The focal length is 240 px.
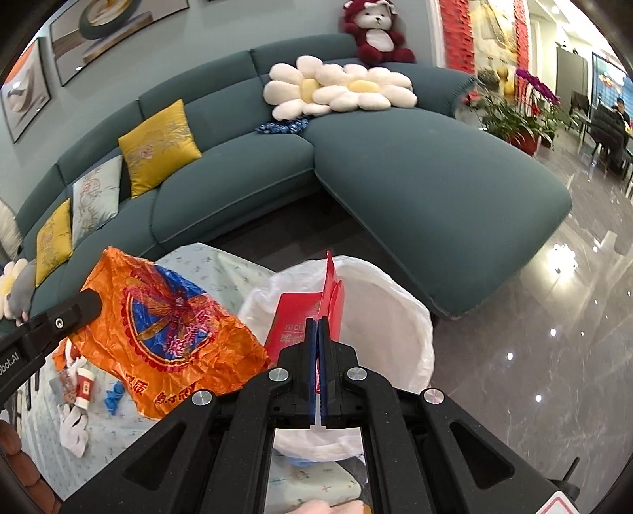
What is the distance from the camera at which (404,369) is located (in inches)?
12.46

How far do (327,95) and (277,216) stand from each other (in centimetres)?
69.7

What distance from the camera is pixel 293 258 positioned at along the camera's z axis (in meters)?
1.033

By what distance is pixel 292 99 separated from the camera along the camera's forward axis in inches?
43.24

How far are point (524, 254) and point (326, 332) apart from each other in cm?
59.0

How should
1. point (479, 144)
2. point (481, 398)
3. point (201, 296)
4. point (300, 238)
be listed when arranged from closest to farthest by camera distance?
1. point (201, 296)
2. point (481, 398)
3. point (479, 144)
4. point (300, 238)

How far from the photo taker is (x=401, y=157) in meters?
0.632

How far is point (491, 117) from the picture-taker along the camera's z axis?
40.33 inches

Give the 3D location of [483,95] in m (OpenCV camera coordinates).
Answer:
(1.058, -1.095, 1.007)

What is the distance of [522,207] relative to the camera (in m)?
0.449

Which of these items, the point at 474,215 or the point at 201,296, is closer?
the point at 201,296

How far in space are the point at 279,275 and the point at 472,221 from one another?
1.367ft

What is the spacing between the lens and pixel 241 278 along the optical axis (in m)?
0.544

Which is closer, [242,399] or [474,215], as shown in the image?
[242,399]

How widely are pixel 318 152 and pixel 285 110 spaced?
18.75 inches

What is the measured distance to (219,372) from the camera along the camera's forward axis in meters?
0.117

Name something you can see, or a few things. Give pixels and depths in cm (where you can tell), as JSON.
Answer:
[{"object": "wrapper", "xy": [166, 328], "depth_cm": 12.2}, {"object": "open white bag", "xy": [388, 312], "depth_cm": 33.9}, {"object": "folded red card packet", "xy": [294, 314]}]

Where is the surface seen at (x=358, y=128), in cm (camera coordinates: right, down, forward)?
(15.4, -52.8, 82.8)
